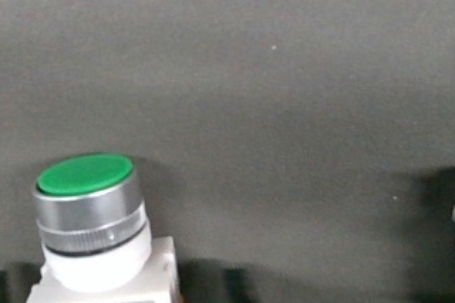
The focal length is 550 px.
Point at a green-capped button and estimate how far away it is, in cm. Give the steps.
Pixel: (81, 175)
Edge pixels: (37, 184), (132, 165)
Apparent size = sqrt((132 - 37)^2 + (184 - 165)^2) = 97 px
Real size ≈ 2.4 cm
Distance from the camera = focal length * real size / apparent size = 550 * 2.4 / 97 = 13.6 cm
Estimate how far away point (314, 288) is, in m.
0.16
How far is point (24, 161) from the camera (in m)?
0.15
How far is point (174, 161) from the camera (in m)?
0.15
